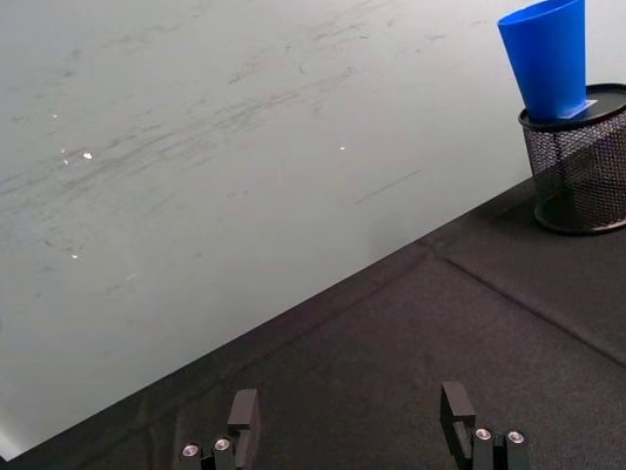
Prompt: Compute the real length of the blue cup. [m]
Response: 0.095 m

Prompt: Does the blue cup fit in 0.03 m of space side to side? (yes/no)
Response: no

Prompt: How much distance separates the camera from the blue cup? [m]
Response: 0.335 m

